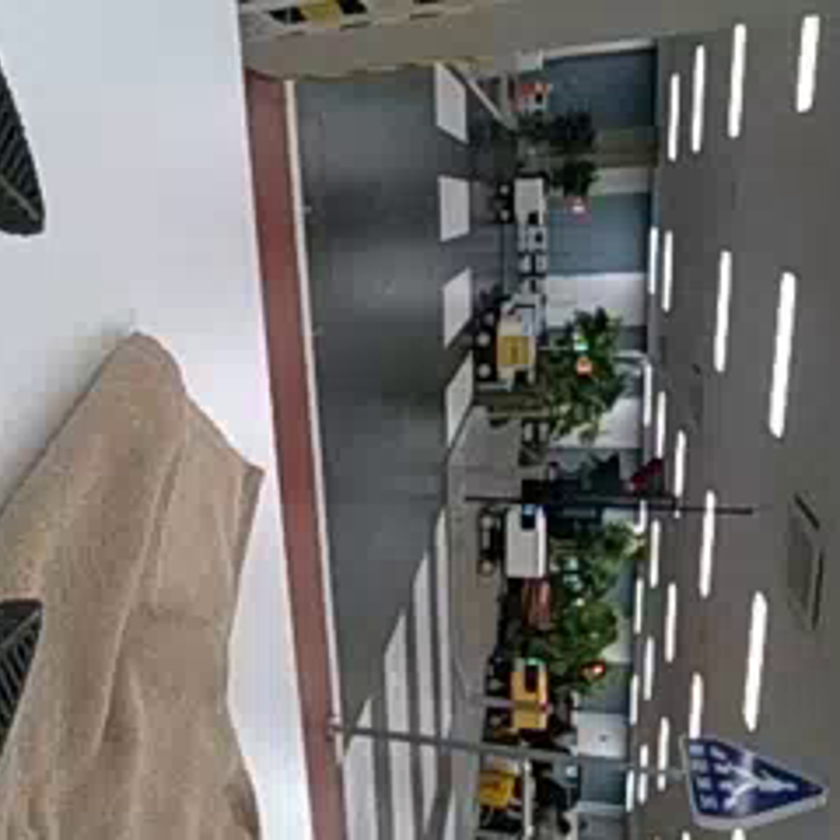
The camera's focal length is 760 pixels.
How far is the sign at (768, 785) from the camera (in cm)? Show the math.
Real size ~ 49.1 cm
Endpoints: (687, 785), (820, 785)
Apparent size = 820 - 687 = 133 px
Distance from the camera = focal length * real size / apparent size = 760 * 49.1 / 133 = 280.6 cm
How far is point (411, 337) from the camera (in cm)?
533.7
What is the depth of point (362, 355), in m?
4.118
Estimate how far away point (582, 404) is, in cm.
898.3
